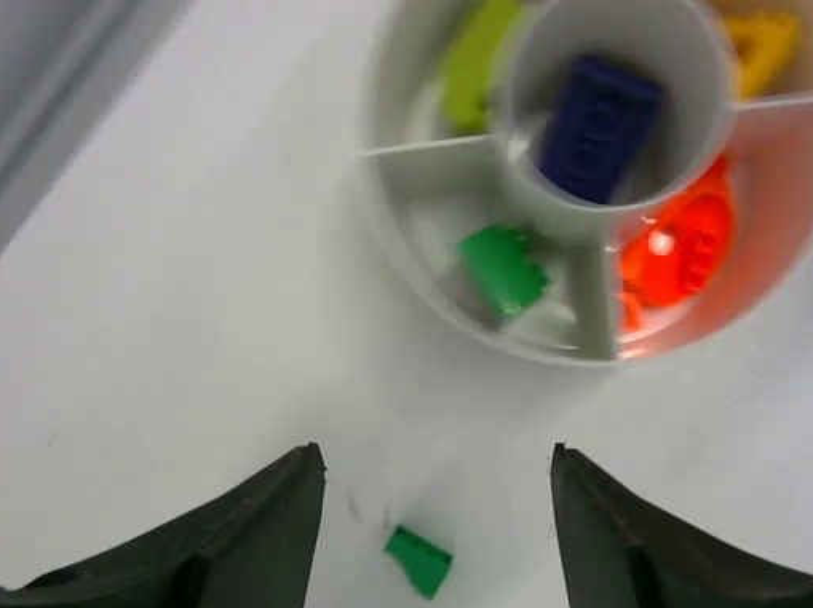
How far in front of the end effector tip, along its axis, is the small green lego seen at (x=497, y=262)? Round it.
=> About 4 inches
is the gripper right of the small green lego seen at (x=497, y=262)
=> No
